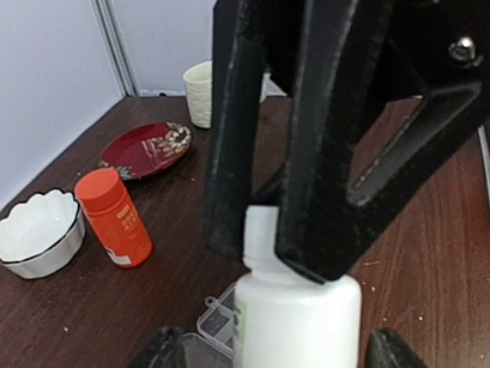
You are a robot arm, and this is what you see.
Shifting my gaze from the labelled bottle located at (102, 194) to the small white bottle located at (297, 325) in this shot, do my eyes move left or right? right
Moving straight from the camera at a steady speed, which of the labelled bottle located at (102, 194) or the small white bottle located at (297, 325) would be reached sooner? the small white bottle
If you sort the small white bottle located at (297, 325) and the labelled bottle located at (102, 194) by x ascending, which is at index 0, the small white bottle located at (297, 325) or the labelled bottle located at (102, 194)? the labelled bottle
